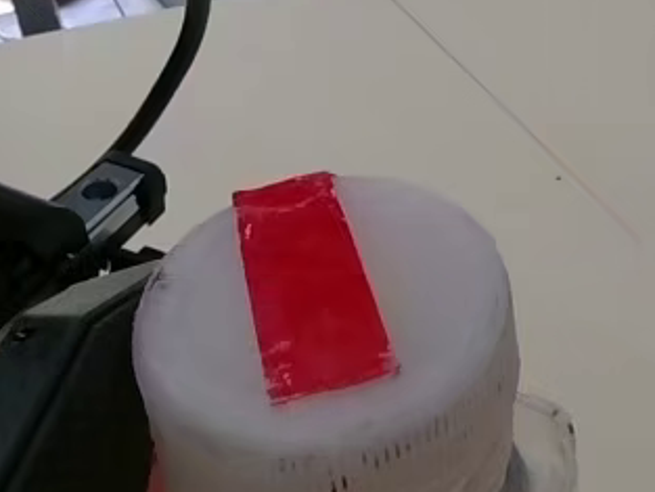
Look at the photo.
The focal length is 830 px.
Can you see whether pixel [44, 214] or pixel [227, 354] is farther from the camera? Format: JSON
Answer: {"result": "pixel [44, 214]"}
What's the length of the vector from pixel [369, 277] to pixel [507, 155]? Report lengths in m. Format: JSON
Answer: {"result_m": 0.349}
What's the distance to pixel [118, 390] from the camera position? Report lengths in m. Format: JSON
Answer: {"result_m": 0.081}
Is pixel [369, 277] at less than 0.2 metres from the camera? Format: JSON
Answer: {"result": true}
